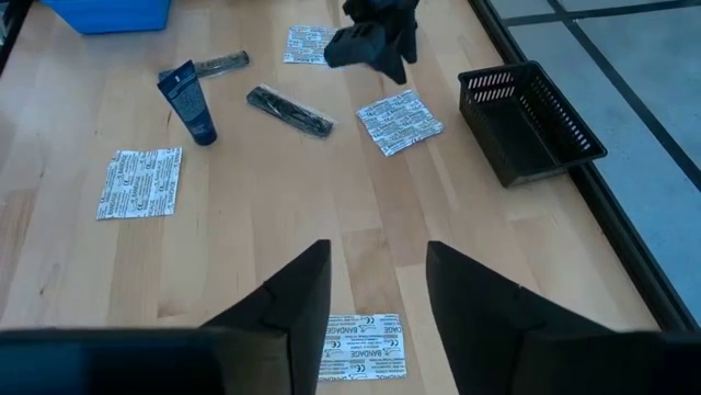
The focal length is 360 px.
Relative to where the hand is now, is the dark blue tube at (181, 89) left or right? Answer: left
